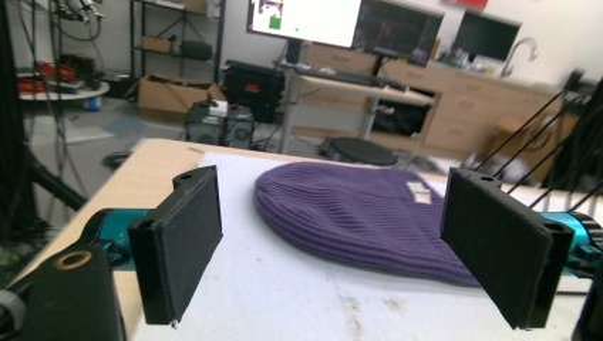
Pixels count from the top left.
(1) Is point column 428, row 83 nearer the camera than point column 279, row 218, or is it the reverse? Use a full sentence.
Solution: Point column 428, row 83 and point column 279, row 218 differ in depth, and the closer of them is point column 279, row 218.
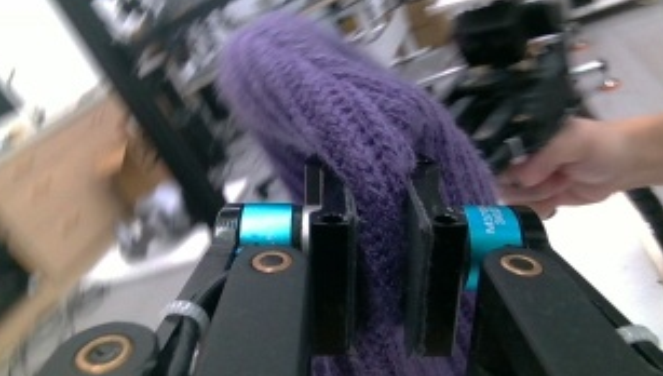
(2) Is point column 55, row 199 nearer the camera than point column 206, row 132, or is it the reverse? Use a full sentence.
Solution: Point column 55, row 199 and point column 206, row 132 differ in depth, and the closer of them is point column 55, row 199.
